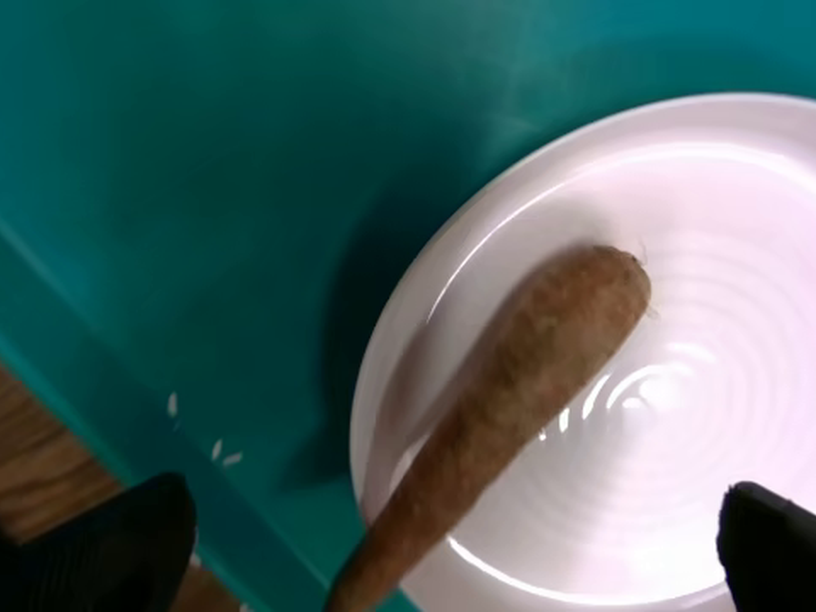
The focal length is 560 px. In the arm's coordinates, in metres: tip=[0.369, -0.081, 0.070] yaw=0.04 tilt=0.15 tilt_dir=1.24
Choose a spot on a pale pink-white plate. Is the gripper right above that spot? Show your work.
Pale pink-white plate: pixel (799, 379)
Spot straight below the gripper: (443, 354)
Error right in the picture ≈ 0.111 m
Error up in the picture ≈ -0.011 m
Picture right, in the arm's axes = (cos(yaw), sin(yaw)) = (cos(0.04), sin(0.04)) = (0.999, 0.040)
Picture up, in the arm's axes = (-sin(yaw), cos(yaw)) = (-0.040, 0.999)
Move = error right × picture right + error up × picture up = 0.111 × (0.999, 0.040) + (-0.011) × (-0.040, 0.999) = (0.111, -0.007) m
Goal = tip + move = (0.369, -0.081) + (0.111, -0.007) = (0.480, -0.088) m
Distance to move = √(0.111² + (-0.007)²) = 0.111 m
Lined up (within 0.02 m)? 0.111 ≥ 0.02, so no
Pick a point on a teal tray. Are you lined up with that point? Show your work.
Teal tray: pixel (198, 160)
Spot straight below the gripper: (443, 354)
Error right in the picture ≈ -0.063 m
Error up in the picture ≈ 0.053 m
Picture right, in the arm's axes = (cos(yaw), sin(yaw)) = (cos(0.04), sin(0.04)) = (0.999, 0.040)
Picture up, in the arm's axes = (-sin(yaw), cos(yaw)) = (-0.040, 0.999)
Move = error right × picture right + error up × picture up = -0.063 × (0.999, 0.040) + 0.053 × (-0.040, 0.999) = (-0.065, 0.050) m
Goal = tip + move = (0.369, -0.081) + (-0.065, 0.050) = (0.304, -0.031) m
Distance to move = √((-0.065)² + 0.050²) = 0.082 m
Lined up (within 0.02 m)? 0.082 ≥ 0.02, so no
